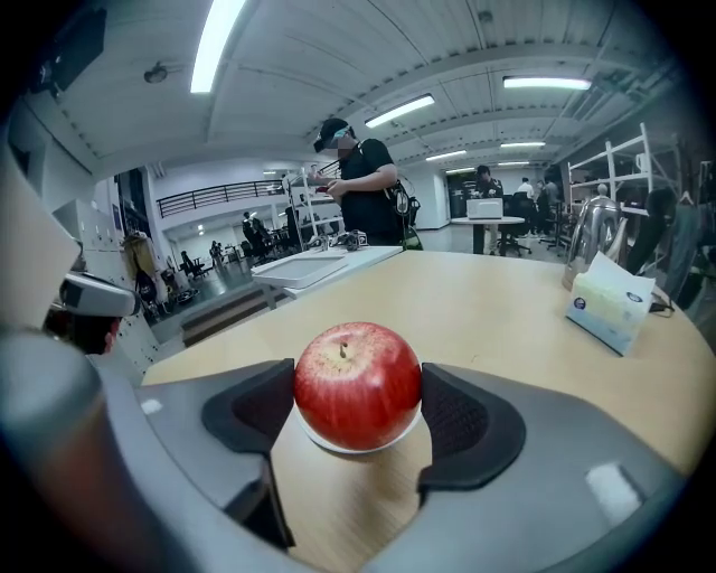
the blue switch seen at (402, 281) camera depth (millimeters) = not in view
farther from camera (the spot at (248, 310) vs the spot at (385, 335)) = spot at (248, 310)
the spot at (469, 312) depth from viewpoint (millimeters) = 269
Euclidean the spot at (318, 354)–the apple seen at (359, 385) (millimeters) = 30
